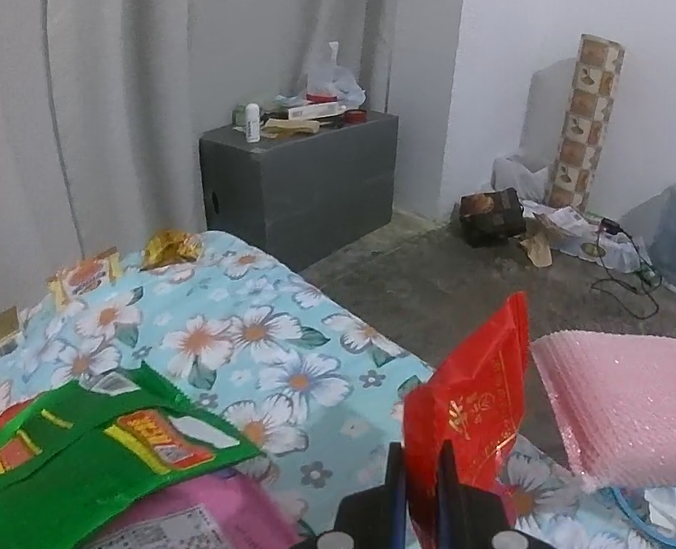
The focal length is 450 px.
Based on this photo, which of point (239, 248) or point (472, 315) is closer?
point (239, 248)

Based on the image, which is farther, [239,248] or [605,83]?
[605,83]

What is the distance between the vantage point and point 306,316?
37.5 cm

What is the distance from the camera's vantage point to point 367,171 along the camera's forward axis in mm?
1414

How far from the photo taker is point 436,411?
4.33 inches

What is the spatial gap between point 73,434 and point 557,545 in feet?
0.919

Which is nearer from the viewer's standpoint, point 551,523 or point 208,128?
point 551,523

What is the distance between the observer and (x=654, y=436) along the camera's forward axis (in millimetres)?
126

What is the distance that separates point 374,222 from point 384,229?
0.204 feet

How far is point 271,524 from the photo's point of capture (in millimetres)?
203

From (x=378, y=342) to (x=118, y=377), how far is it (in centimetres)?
20.1

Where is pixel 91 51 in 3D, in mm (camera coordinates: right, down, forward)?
(-598, -545, 852)

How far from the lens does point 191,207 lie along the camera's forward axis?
1.235m

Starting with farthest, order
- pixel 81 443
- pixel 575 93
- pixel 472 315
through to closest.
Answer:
pixel 575 93
pixel 472 315
pixel 81 443

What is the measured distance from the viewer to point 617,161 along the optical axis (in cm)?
149.5

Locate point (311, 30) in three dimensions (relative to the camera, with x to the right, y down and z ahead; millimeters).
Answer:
(-124, -853, 1402)

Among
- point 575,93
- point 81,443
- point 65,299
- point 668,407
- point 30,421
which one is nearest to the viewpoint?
point 668,407

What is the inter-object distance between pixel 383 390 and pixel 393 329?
833 mm

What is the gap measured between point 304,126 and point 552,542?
1.187m

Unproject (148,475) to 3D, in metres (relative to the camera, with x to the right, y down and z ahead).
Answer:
(-0.093, 0.089, 0.184)

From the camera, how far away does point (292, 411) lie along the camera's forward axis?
0.941ft

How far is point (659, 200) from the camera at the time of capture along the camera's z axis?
1.412 meters

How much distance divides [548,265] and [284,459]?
1380 mm
